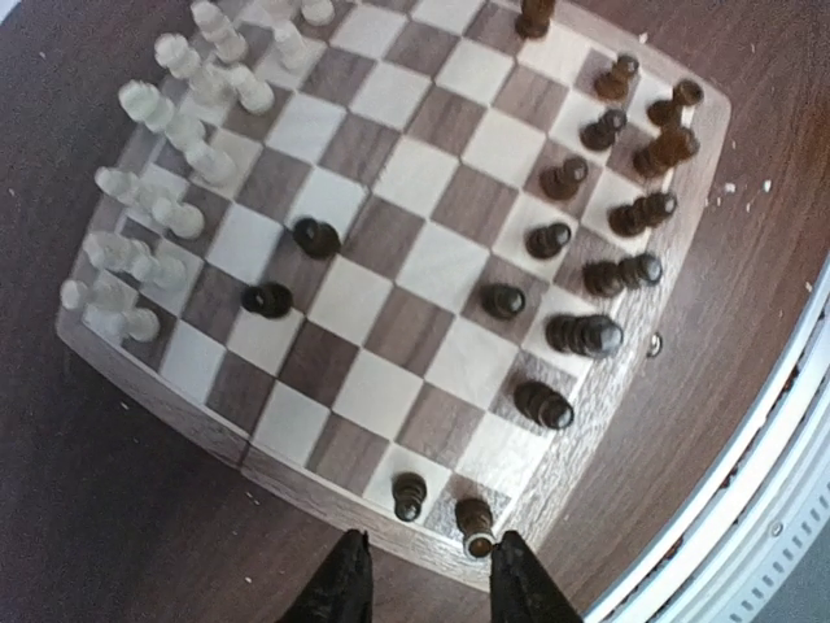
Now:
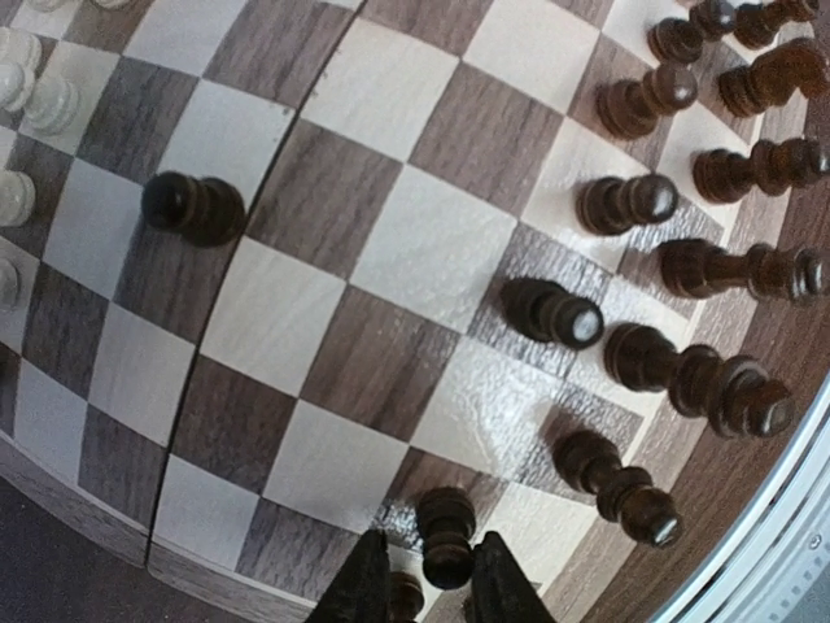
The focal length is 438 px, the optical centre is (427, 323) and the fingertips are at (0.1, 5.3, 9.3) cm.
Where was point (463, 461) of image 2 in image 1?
[457, 393]
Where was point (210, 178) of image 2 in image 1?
[323, 222]
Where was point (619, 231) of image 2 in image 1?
[547, 256]
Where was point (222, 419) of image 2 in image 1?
[314, 358]
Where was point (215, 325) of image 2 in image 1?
[317, 302]
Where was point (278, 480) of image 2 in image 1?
[343, 399]
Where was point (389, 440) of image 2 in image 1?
[412, 376]
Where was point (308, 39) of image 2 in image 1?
[374, 146]
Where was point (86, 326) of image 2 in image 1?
[232, 301]
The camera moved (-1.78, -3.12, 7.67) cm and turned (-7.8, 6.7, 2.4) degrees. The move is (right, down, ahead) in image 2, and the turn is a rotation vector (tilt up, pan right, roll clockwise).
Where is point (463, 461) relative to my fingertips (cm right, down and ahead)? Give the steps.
Same point in image 1: (457, 393)
Lens distortion: small
With the camera's turn undone = (457, 393) rotated by (7.8, -6.7, -2.4) degrees = (407, 332)
Parallax in y = 332 - 461 = -129 px
Pixels from centre = 332 - 323 = 9 px
Depth = (focal length * move down - pixels from centre * move ahead) / parallax = (438 * (-3.12) - 9 * 7.67) / (-129) = (-1366.56 - 69.03) / (-129) = -1435.59 / (-129) = 11.1 cm
Right of the camera = (x - centre x) * depth / focal length = (463 - 427) * 11.1 / 438 = 0.9 cm
Down from the camera = (y - centre y) * depth / focal length = (461 - 323) * 11.1 / 438 = 3.5 cm
From the fingertips = (right, down, depth) - fingertips = (0.9, 3.5, 11.1) - (0.1, 5.3, 9.3) = (0.8, -1.8, 1.8) cm
Between the fingers? no
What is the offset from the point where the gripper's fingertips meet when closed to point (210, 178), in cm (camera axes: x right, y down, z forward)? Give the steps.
Same point in image 1: (323, 222)
Lens distortion: too large to triangulate
Depth by eye: about 8.6 cm
Right of the camera: about -4.8 cm
Down from the camera: about -3.2 cm
From the fingertips = (right, down, depth) - fingertips = (-4.8, -3.2, 8.6) - (0.1, 5.3, 9.3) = (-4.9, -8.5, -0.7) cm
Between the fingers? no
